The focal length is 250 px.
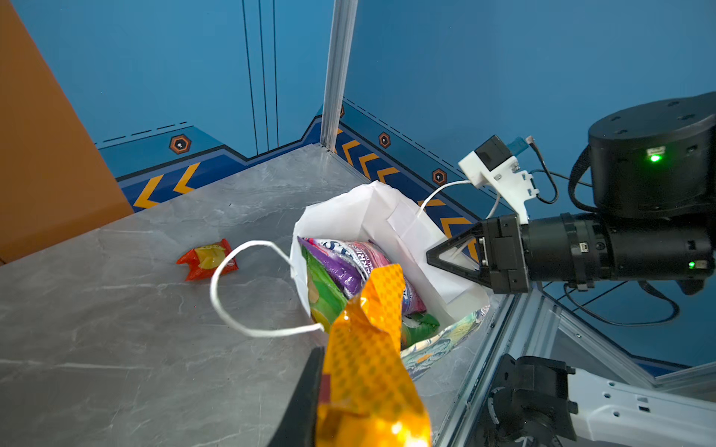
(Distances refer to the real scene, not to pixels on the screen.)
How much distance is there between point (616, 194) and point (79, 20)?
2.207 ft

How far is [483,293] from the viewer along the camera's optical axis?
270 millimetres

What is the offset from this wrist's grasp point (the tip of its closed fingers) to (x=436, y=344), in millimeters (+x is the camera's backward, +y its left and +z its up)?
(-137, -82, -57)

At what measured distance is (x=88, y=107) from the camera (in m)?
0.428

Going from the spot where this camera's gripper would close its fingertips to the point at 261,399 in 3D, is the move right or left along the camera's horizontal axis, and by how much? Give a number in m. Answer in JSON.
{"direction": "left", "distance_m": 0.135}

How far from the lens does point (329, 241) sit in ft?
0.973

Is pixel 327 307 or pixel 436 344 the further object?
pixel 327 307

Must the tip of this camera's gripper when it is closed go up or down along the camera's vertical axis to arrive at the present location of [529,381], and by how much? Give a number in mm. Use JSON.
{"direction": "down", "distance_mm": 167}

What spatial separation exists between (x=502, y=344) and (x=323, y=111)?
783mm

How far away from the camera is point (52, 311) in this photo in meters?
0.413

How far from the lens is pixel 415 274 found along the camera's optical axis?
0.329m

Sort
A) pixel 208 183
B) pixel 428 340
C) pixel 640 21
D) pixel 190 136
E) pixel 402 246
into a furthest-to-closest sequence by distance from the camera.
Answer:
pixel 208 183 > pixel 190 136 > pixel 640 21 > pixel 402 246 > pixel 428 340

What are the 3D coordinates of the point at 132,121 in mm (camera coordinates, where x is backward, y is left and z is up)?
(-485, 418, 176)

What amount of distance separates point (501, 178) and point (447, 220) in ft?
1.610

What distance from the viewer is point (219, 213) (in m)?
0.605

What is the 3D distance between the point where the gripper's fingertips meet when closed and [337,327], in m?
0.016

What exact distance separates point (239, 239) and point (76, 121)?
32.6 cm

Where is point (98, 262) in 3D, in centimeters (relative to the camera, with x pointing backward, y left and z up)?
(-47.8, 47.8, -7.7)

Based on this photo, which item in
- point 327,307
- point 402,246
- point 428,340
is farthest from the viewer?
point 402,246

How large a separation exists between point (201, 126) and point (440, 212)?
2.151ft

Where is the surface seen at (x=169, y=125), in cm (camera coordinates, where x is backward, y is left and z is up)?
(-53.7, 38.3, 18.7)

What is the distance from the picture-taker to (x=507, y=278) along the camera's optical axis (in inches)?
8.95

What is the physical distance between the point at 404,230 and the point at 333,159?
0.548 m

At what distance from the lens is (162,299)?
0.456m

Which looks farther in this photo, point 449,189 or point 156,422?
point 449,189

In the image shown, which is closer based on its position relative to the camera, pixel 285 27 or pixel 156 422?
pixel 156 422

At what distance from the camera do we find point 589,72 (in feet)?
1.372
